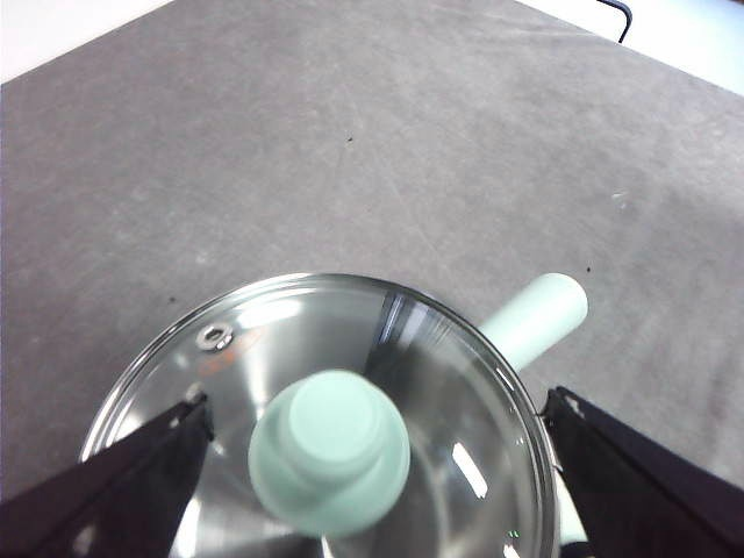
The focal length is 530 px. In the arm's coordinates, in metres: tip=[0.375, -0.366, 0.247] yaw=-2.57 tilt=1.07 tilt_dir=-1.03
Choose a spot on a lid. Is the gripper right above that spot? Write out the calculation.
Lid: pixel (305, 327)
Where the gripper would land: (378, 464)
Error right in the picture ≈ -0.028 m
Error up in the picture ≈ 0.069 m
Picture right, in the arm's axes = (cos(yaw), sin(yaw)) = (cos(-2.57), sin(-2.57)) = (-0.841, -0.541)
Picture up, in the arm's axes = (-sin(yaw), cos(yaw)) = (0.541, -0.841)
Move = error right × picture right + error up × picture up = -0.028 × (-0.841, -0.541) + 0.069 × (0.541, -0.841) = (0.061, -0.043) m
Target = tip + move = (0.375, -0.366) + (0.061, -0.043) = (0.436, -0.409) m
Distance to move = √(0.061² + (-0.043)²) = 0.075 m
Lined up (within 0.02 m)? 0.075 ≥ 0.02, so no
